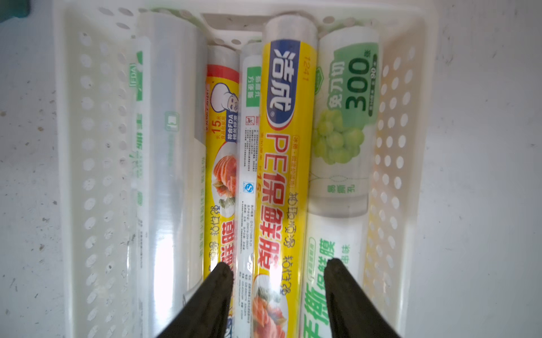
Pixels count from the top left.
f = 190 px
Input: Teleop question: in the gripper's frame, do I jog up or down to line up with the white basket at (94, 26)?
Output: To aim directly at the white basket at (94, 26), the end effector must shift, in its own frame, up.
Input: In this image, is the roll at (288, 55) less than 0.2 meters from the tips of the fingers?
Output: Yes.
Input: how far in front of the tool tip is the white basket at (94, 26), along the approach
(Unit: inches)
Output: 4.2 inches along the approach axis.
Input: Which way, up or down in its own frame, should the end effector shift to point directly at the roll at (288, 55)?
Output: To aim directly at the roll at (288, 55), the end effector must shift, in its own frame, up.
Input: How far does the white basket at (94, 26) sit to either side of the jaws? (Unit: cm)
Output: For the white basket at (94, 26): 13.5 centimeters to the left.
